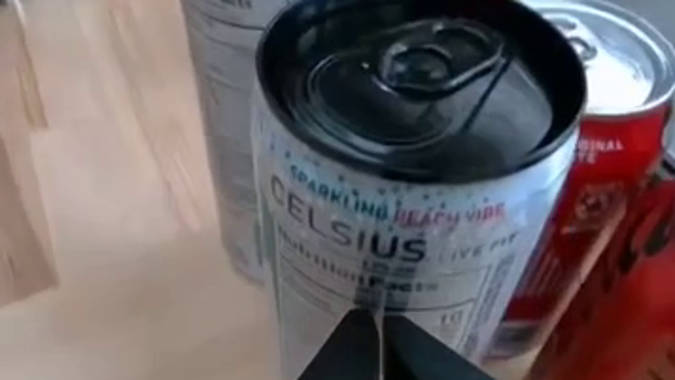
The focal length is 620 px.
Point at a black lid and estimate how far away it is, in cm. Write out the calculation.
Position in the image: (422, 78)
Endpoints: (259, 79), (583, 79)
Size in the image = 583 − 259 = 324 px
Physical size ≈ 5.9 cm
Distance from the camera = focal length × physical size ÷ size in the image = 620 × 5.9 ÷ 324 = 11.3 cm
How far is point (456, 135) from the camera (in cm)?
10.8
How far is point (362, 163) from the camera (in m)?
0.102
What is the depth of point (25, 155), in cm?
36.3
